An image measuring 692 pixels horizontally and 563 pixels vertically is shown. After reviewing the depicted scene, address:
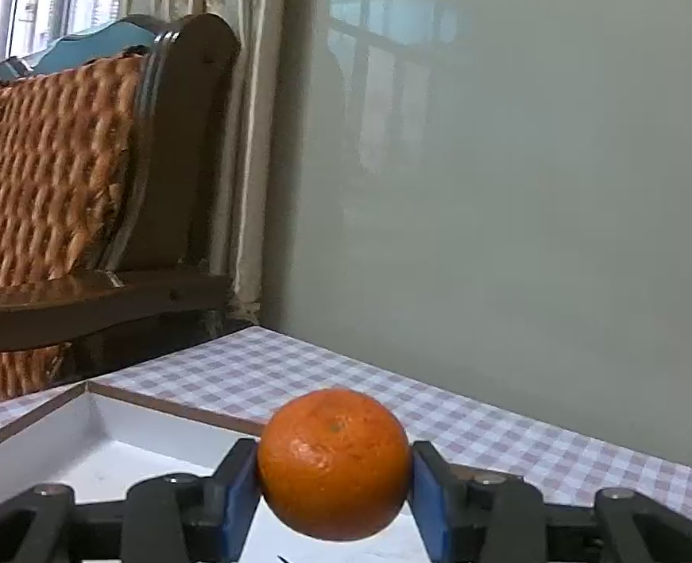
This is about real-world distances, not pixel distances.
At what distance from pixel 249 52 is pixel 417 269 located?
0.354 meters

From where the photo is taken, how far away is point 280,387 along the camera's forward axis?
0.584 metres

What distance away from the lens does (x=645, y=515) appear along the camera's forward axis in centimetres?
7.9

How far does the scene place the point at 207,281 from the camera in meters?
0.727

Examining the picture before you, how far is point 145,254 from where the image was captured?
69.9cm

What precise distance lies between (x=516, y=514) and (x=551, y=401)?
55.4 cm

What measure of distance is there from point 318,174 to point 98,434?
0.444 m

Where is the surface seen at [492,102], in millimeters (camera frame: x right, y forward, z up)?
(156, 604, 193)

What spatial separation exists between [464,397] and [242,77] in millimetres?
485

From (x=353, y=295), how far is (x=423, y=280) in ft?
0.336

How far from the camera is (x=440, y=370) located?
0.673 m

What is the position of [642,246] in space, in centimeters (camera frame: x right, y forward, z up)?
(28.7, 52.5, 3.7)

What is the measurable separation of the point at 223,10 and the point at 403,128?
310 mm

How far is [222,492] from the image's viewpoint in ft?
0.336

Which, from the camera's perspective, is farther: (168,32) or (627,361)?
(168,32)

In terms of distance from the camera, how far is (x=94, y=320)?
59.1 centimetres

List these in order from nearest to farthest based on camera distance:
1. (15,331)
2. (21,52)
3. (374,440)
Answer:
1. (374,440)
2. (15,331)
3. (21,52)

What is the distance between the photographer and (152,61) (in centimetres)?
66.8

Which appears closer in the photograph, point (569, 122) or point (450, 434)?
point (450, 434)

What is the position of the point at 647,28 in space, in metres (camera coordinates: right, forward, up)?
(0.296, 0.493, 0.252)

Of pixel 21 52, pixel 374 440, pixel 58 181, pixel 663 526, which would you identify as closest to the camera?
pixel 663 526

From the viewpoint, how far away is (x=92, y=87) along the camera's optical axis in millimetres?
743

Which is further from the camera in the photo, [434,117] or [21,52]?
[21,52]
